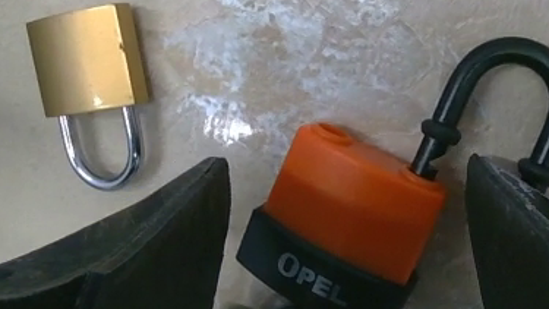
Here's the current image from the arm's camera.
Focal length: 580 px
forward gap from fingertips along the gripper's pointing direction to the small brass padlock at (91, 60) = 1.5 in.
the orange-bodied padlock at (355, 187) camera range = 5.5 in.
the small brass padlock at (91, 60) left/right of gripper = Left.
